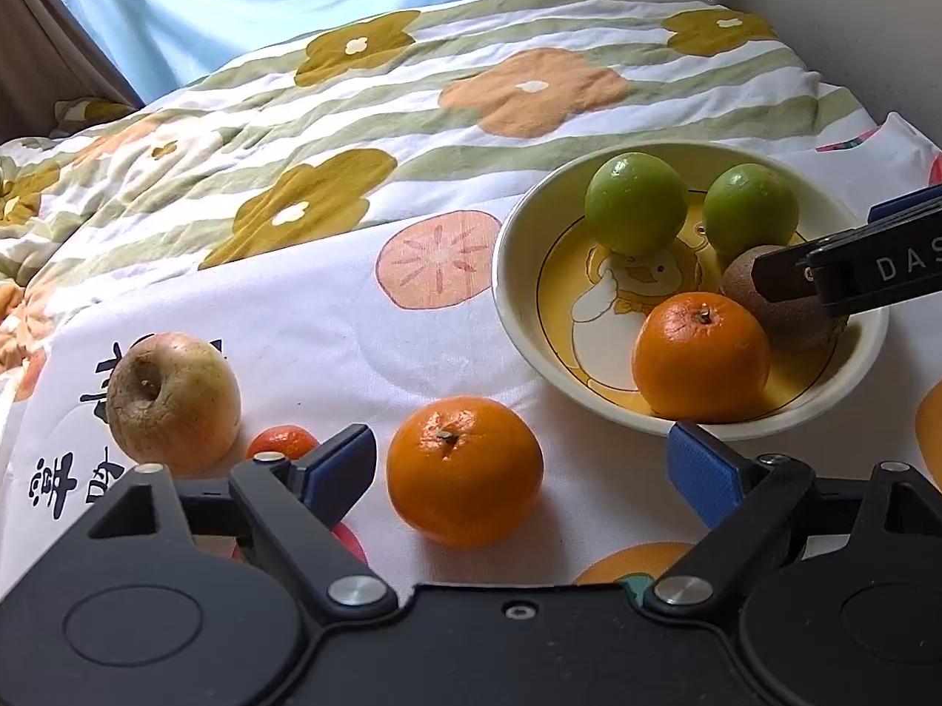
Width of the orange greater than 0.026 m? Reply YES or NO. YES
